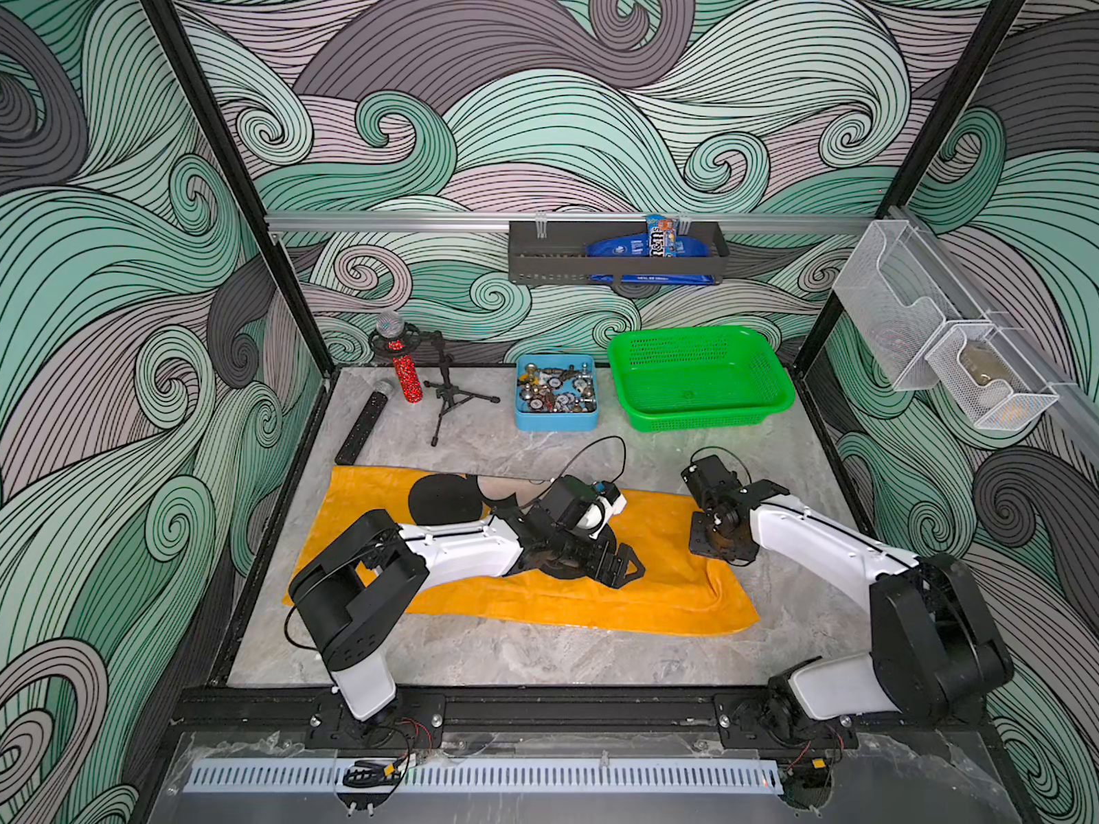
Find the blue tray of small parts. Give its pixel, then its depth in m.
(558, 393), 1.174 m
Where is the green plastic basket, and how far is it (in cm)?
(728, 378), 120.5 cm
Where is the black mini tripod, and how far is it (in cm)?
(449, 395), 109.3 cm
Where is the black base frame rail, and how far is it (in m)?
(740, 713), 0.736 m
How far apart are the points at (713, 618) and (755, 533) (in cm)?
30.4
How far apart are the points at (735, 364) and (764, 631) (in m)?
0.616
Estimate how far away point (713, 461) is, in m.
0.744
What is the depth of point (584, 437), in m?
1.100
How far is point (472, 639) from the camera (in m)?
0.828
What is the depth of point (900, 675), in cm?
44.7
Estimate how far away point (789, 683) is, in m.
0.647
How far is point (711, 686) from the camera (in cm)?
79.5
